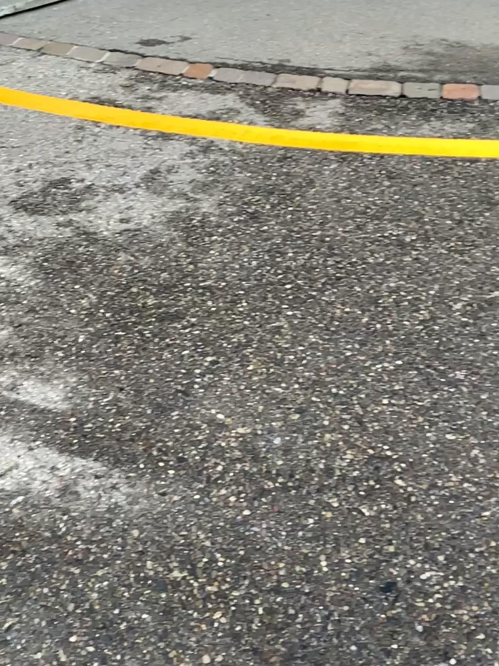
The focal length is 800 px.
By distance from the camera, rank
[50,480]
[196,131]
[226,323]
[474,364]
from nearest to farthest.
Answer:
[50,480], [474,364], [226,323], [196,131]

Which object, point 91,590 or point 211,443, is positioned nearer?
point 91,590

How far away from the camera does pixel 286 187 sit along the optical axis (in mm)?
3014

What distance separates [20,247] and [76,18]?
2608 millimetres

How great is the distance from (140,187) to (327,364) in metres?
1.22

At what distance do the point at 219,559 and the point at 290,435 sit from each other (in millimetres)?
396

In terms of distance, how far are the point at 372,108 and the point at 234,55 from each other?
942 millimetres

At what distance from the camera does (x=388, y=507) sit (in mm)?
1815

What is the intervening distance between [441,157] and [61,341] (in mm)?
1757

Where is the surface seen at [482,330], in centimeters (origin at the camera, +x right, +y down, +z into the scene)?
(67, -1, 231)

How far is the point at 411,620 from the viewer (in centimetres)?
160

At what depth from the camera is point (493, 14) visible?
4.71m

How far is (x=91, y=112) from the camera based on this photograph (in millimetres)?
3564

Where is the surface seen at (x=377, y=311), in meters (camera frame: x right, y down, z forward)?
(0.38, -0.06, 2.38)

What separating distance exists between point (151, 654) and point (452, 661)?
56cm

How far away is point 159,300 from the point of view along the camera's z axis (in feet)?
7.98

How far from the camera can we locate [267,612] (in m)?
1.62

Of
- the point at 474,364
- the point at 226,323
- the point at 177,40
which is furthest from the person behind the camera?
the point at 177,40

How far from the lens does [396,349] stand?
2.25m

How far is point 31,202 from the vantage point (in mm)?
2921

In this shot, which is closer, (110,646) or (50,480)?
(110,646)

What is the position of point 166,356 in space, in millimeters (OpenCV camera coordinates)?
(-232, 66, 2231)
